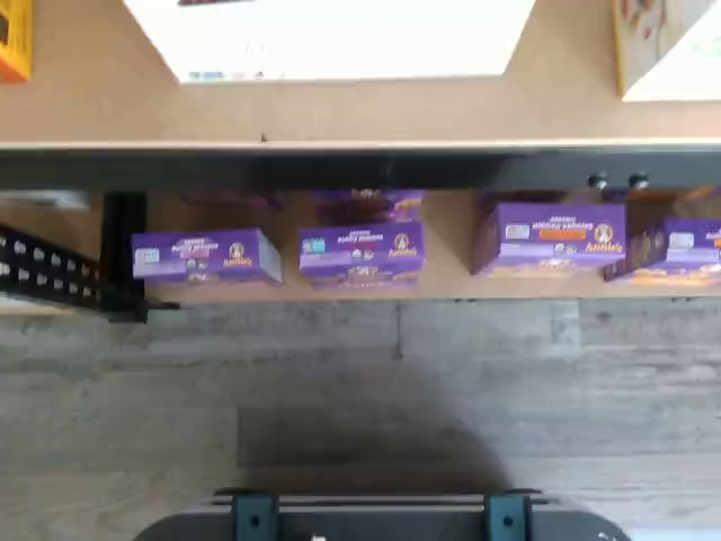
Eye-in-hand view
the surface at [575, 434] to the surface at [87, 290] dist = 70 centimetres.
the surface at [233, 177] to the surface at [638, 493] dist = 88 centimetres.
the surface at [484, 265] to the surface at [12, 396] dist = 74 centimetres.
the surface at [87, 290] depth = 82 centimetres.
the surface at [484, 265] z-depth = 86 centimetres.
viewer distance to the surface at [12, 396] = 104 centimetres.
